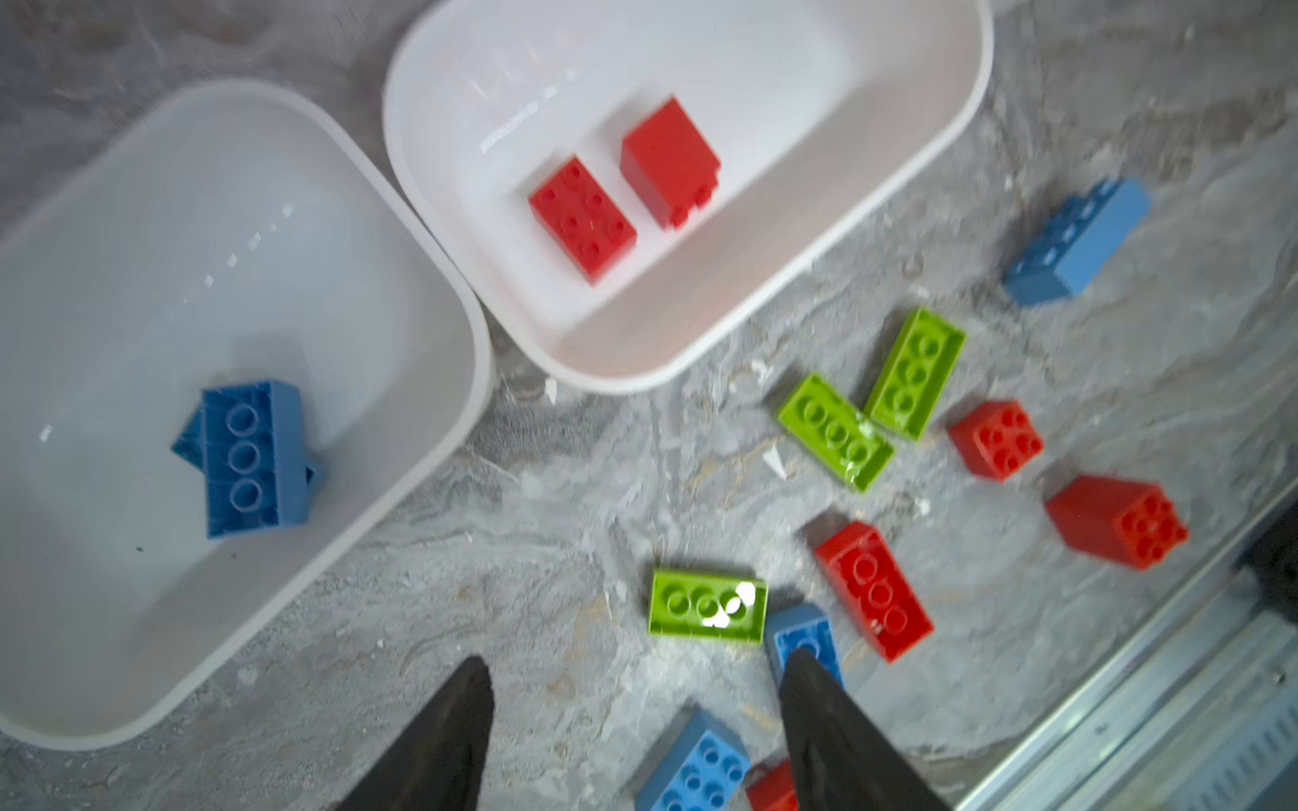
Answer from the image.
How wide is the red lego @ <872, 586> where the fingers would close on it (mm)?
34 millimeters
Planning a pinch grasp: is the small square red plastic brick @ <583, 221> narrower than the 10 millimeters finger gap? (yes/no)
No
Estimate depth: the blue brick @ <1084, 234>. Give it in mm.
235 millimeters
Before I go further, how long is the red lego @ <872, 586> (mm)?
70 millimeters
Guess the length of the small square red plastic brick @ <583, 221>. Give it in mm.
49 millimeters
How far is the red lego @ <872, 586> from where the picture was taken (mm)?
244 millimeters
